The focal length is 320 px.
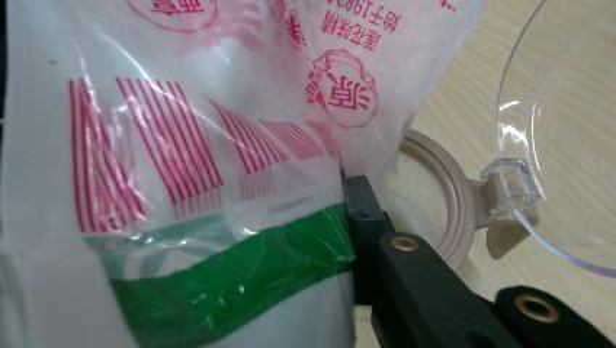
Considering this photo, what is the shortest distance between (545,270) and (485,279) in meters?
0.035

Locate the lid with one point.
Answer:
(567, 131)

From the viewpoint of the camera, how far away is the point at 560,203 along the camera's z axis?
20.5 centimetres

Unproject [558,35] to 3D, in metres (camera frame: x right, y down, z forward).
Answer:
(0.078, -0.043, 0.098)

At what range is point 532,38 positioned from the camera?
3.91 inches

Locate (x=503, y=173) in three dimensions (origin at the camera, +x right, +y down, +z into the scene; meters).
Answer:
(0.071, 0.000, 0.113)

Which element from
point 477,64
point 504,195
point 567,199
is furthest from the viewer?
point 477,64

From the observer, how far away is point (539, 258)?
19.2cm

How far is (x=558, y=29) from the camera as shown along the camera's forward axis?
0.317 feet

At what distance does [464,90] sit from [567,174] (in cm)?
9.6

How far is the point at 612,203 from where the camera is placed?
201mm

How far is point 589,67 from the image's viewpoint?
0.252m

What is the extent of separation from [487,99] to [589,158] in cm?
7.9

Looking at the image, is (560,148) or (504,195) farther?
(560,148)

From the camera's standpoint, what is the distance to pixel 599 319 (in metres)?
0.173

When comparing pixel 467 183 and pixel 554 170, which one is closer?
pixel 467 183

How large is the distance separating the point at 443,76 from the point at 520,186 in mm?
186

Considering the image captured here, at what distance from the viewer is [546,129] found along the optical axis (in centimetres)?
23.2
